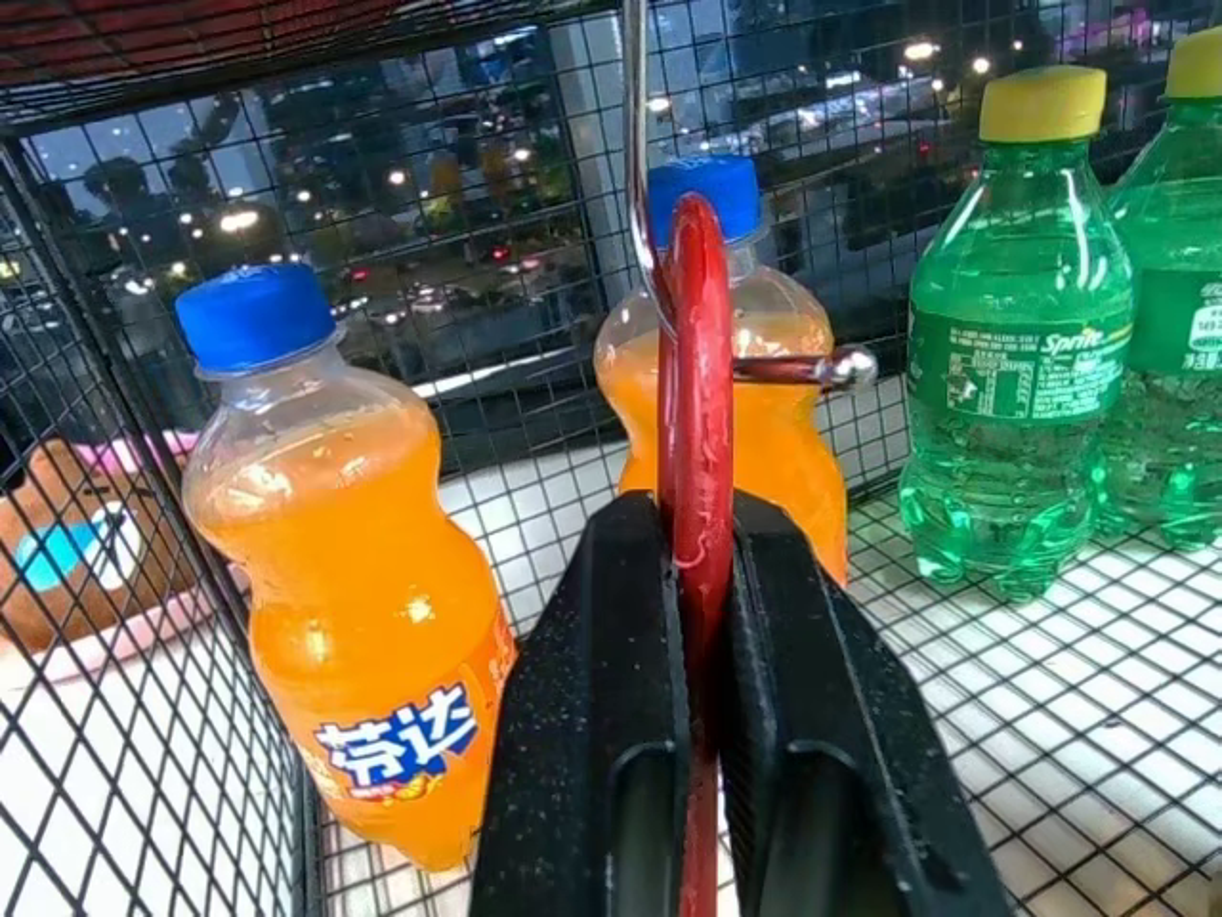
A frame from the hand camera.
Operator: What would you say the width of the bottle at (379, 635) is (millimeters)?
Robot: Approx. 55 millimeters
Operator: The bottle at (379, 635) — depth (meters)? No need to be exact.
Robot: Approx. 0.18 meters
